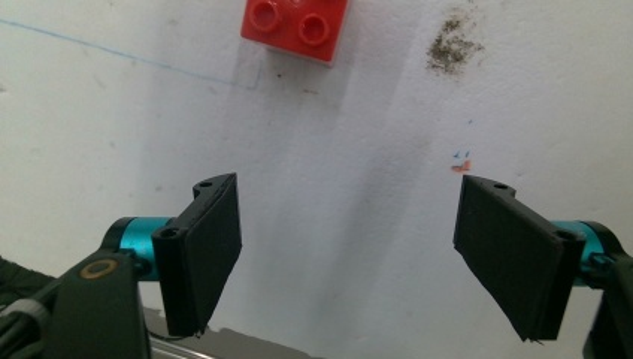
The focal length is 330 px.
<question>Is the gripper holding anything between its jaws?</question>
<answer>No, the space between the jaws is empty.</answer>
<question>What distance separates the surface at (120, 27) from the red toy brick at (294, 27)?</question>
<answer>The distance from the surface at (120, 27) to the red toy brick at (294, 27) is 9.5 centimetres.</answer>
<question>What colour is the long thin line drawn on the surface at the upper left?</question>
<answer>Blue</answer>
<question>Out of the red toy brick at (294, 27) and the surface at (120, 268), which one is the farther away?</question>
<answer>Seen from the camera, of the red toy brick at (294, 27) and the surface at (120, 268) the further one is the red toy brick at (294, 27).</answer>
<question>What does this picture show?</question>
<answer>A robot gripper's two open black jaws are over a scuffed white surface, with a red toy brick partly in view at the top edge.</answer>
<question>The surface at (441, 41) nearer to the lens than the surface at (393, 335)? (Y/N)</question>
<answer>Y.</answer>
